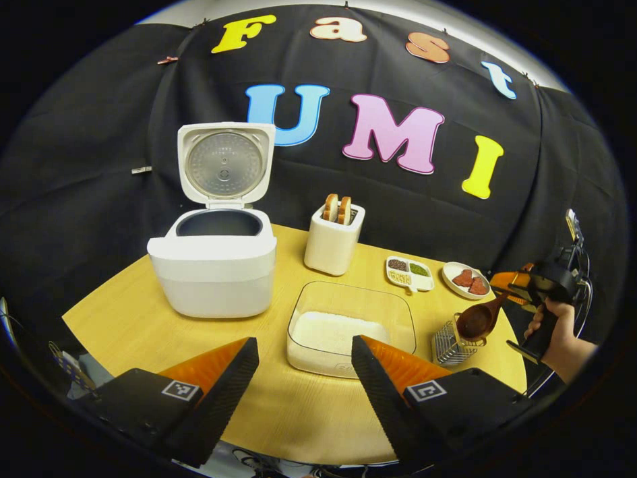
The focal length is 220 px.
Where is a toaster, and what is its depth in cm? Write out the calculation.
Pixel: (334, 240)
Edges: (308, 230), (357, 243)
Span in the image = sqrt((357 - 308)**2 + (243 - 230)**2) = 51 px
Physical span ~ 12.6 cm
Depth = focal length * physical span / span in the image = 220 * 12.6 / 51 = 54.4 cm
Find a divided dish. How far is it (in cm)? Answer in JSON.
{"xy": [410, 273], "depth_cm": 59.7}
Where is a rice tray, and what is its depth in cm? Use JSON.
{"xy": [350, 326], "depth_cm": 39.4}
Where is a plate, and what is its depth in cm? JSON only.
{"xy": [467, 279], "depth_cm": 56.9}
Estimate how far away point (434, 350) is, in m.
0.34
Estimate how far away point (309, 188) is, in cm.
77.2
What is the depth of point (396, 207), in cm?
72.3
